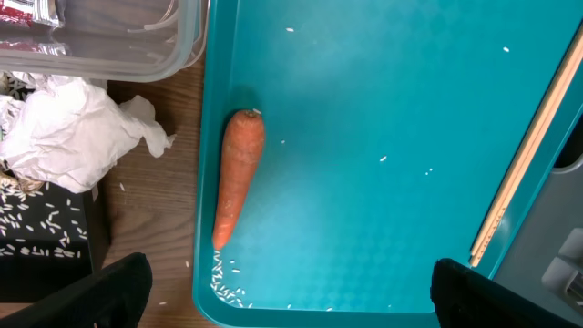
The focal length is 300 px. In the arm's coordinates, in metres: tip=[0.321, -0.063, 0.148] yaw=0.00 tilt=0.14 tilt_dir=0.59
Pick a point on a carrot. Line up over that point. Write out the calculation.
Carrot: at (243, 140)
Going straight down, the gripper lands at: (268, 136)
Offset right in the image ≈ -0.019 m
Offset up in the image ≈ 0.005 m
Image right, in the arm's axes = (cos(yaw), sin(yaw)) = (cos(0.00), sin(0.00)) = (1.000, 0.000)
Image up, in the arm's axes = (-sin(yaw), cos(yaw)) = (0.000, 1.000)
Move = offset right * image right + offset up * image up = -0.019 * (1.000, 0.000) + 0.005 * (0.000, 1.000) = (-0.019, 0.005) m
Goal = tip + move = (0.321, -0.063) + (-0.019, 0.005) = (0.302, -0.058) m
Length of the move = sqrt((-0.019)^2 + 0.005^2) = 0.01965 m
Lined up before the move (within 0.02 m)? 0.01965 < 0.02, so yes
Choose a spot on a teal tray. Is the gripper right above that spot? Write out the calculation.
Teal tray: at (404, 80)
Going straight down, the gripper lands at: (268, 136)
Offset right in the image ≈ 0.106 m
Offset up in the image ≈ 0.043 m
Image right, in the arm's axes = (cos(yaw), sin(yaw)) = (cos(0.00), sin(0.00)) = (1.000, 0.000)
Image up, in the arm's axes = (-sin(yaw), cos(yaw)) = (0.000, 1.000)
Move = offset right * image right + offset up * image up = 0.106 * (1.000, 0.000) + 0.043 * (0.000, 1.000) = (0.106, 0.043) m
Goal = tip + move = (0.321, -0.063) + (0.106, 0.043) = (0.427, -0.020) m
Length of the move = sqrt(0.106^2 + 0.043^2) = 0.114 m
Lined up (within 0.02 m)? 0.114 >= 0.02, so no
